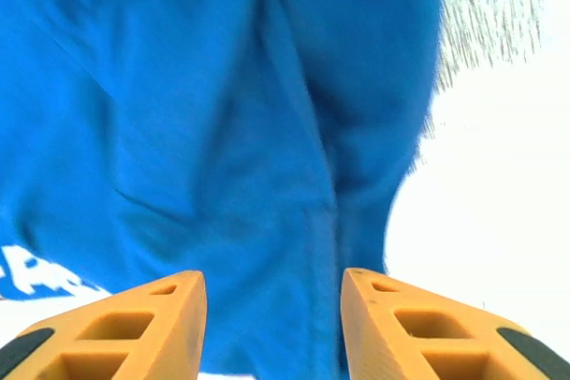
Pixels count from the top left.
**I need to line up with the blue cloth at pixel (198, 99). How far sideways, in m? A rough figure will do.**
Left by 0.03 m.

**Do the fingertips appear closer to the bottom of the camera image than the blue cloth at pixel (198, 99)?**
Yes.

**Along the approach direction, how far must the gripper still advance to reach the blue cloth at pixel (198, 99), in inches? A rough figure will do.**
Around 4 in.

